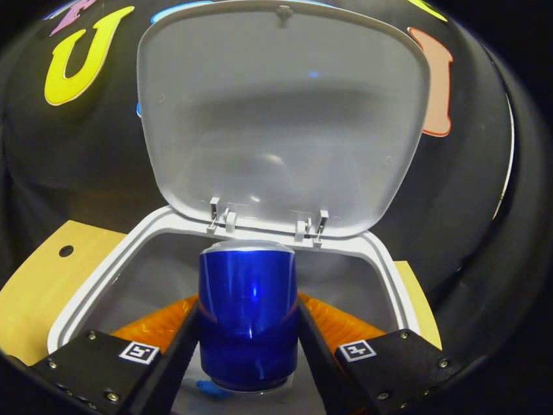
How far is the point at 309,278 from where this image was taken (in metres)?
0.178

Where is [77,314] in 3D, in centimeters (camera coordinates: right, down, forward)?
(-9.3, 5.7, 5.5)

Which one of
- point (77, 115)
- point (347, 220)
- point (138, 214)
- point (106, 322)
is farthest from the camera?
point (138, 214)

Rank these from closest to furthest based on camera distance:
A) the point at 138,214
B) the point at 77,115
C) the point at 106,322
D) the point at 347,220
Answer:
1. the point at 106,322
2. the point at 347,220
3. the point at 77,115
4. the point at 138,214

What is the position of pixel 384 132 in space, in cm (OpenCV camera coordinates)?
(6.0, -4.7, 10.1)

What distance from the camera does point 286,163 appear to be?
0.117 metres

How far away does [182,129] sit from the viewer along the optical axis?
0.330 ft

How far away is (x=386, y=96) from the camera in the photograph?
0.285 ft

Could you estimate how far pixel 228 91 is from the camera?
0.089 meters

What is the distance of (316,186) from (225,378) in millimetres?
135

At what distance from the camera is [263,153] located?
11.3 cm

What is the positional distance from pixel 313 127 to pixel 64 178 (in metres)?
0.573

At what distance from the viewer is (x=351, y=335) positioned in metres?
0.082

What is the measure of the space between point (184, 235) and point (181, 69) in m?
0.120

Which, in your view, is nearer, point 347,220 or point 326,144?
point 326,144

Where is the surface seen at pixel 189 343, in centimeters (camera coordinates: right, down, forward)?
(-4.3, 8.1, 8.5)

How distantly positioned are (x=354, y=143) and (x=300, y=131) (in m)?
0.030

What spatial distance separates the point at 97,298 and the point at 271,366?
0.335 ft

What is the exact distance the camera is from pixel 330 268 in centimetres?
16.4

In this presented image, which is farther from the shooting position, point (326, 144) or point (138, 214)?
point (138, 214)

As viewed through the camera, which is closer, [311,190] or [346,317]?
[346,317]

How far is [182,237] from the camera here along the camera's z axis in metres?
0.141

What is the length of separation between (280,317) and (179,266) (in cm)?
11.2
